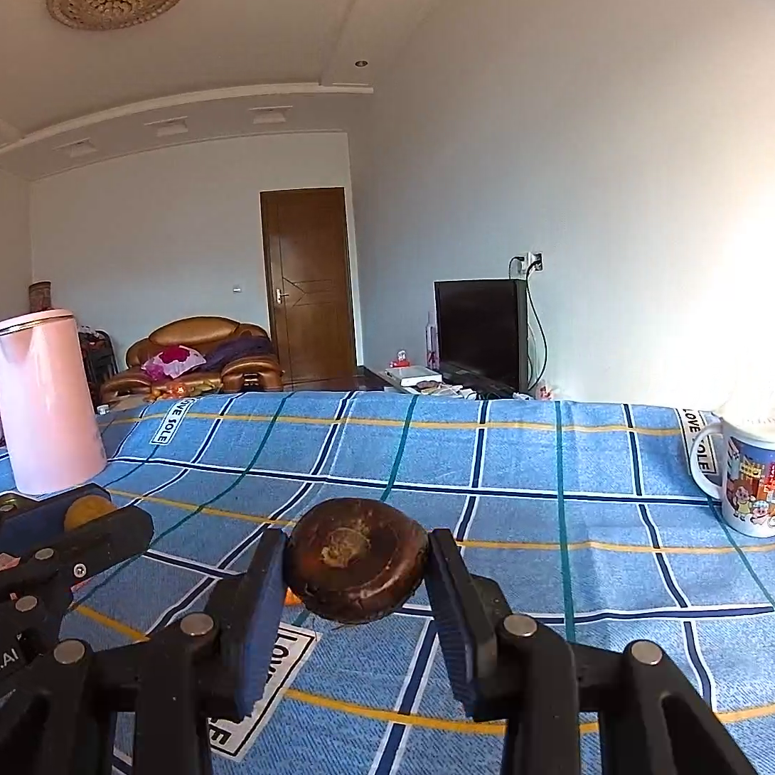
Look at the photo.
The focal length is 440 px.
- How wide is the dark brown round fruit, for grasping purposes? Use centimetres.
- 3 cm
